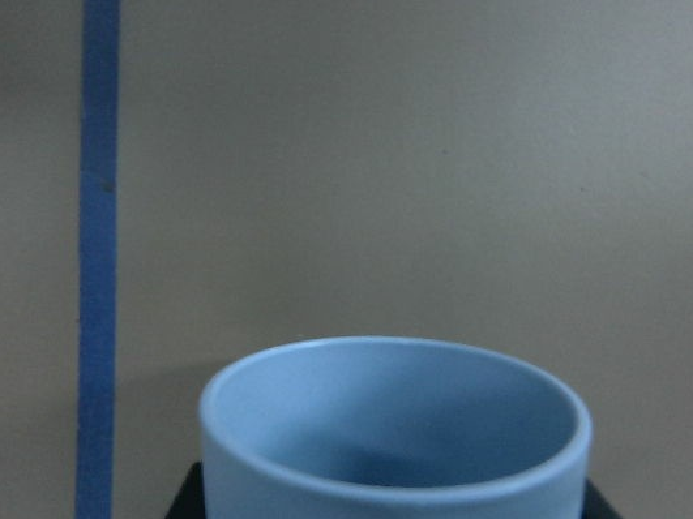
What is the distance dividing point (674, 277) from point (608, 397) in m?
0.051

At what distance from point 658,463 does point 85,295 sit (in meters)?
0.210

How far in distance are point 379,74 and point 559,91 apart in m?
0.065

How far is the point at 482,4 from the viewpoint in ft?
0.666

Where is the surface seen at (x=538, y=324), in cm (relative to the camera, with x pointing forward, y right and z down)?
(21.3, 6.7, 2.3)

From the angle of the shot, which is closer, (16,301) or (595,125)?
(16,301)

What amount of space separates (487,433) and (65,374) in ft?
0.449

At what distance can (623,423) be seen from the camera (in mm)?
223

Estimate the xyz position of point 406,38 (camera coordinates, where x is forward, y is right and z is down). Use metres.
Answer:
(0.197, 0.019, -0.072)

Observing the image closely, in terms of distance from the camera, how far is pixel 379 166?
0.196 m

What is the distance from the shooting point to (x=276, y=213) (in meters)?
0.189

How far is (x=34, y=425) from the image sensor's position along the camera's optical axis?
173 millimetres

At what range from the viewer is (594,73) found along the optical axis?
21.5cm

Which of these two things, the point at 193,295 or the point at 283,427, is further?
the point at 283,427

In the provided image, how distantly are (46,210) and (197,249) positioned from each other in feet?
0.144

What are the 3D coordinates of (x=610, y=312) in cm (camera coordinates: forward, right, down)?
(22.0, 9.4, 1.9)

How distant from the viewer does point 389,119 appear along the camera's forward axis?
0.197 m

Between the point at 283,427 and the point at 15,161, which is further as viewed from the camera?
the point at 283,427

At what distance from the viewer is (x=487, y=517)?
0.134m

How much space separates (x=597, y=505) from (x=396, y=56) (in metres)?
0.141

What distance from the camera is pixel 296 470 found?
21.0 cm
